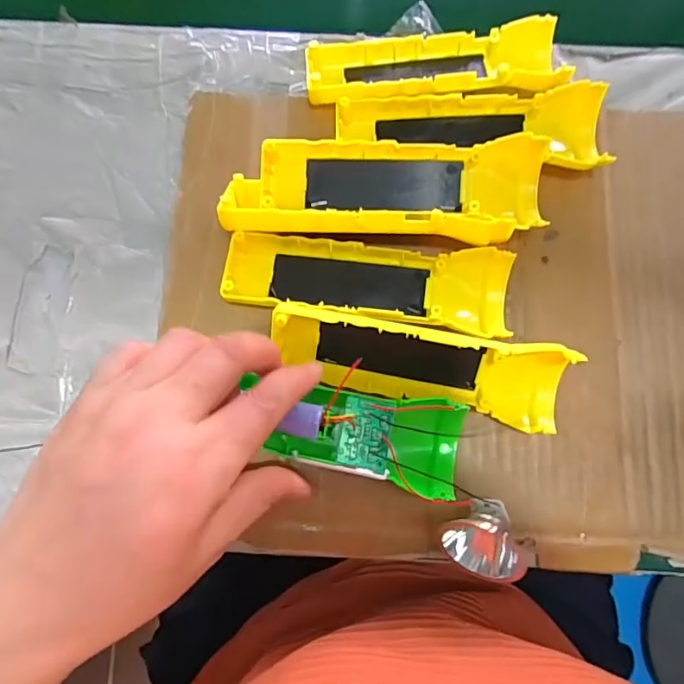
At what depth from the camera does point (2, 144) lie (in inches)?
12.85

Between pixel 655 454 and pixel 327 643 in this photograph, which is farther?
pixel 655 454

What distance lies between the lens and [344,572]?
0.360m

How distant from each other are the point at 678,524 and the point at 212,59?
1.341 ft

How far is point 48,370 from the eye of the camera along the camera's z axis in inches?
11.42

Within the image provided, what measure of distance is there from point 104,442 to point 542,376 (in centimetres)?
23.0

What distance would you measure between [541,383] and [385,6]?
1249mm

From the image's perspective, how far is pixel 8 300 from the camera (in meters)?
0.300

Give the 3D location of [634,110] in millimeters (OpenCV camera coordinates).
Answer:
(192, -152, 322)

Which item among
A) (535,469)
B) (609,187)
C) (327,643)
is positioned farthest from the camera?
(609,187)

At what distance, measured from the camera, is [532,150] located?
0.923 ft

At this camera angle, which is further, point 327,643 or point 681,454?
point 681,454

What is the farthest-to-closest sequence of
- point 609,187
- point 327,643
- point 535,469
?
point 609,187 > point 535,469 > point 327,643

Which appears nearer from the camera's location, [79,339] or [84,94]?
[79,339]

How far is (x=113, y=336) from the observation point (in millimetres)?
292

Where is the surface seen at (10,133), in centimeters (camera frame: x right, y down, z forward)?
(-22.1, -13.9, 32.7)

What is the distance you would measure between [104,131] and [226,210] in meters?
0.127

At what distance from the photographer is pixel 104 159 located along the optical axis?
1.058ft

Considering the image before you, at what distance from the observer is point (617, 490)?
28.0 centimetres

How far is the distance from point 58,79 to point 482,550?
15.69 inches

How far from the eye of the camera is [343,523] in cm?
27.4

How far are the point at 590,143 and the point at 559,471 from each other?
208 millimetres

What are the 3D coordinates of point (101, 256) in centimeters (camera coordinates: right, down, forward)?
(-15.1, -5.4, 30.7)
